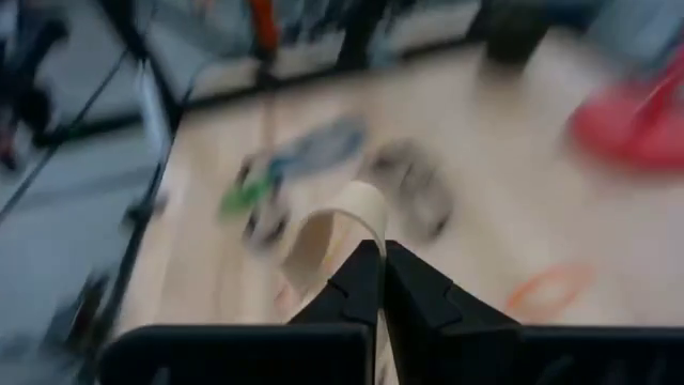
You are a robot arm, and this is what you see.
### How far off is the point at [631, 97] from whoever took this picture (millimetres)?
approx. 446 mm

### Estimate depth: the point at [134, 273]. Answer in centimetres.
approx. 40.2 cm

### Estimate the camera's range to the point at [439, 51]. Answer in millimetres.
approx. 654 mm

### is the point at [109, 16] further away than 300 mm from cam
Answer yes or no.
yes

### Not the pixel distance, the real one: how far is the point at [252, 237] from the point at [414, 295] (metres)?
approx. 0.365 m

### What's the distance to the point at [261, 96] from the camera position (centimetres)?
approx. 66.2 cm

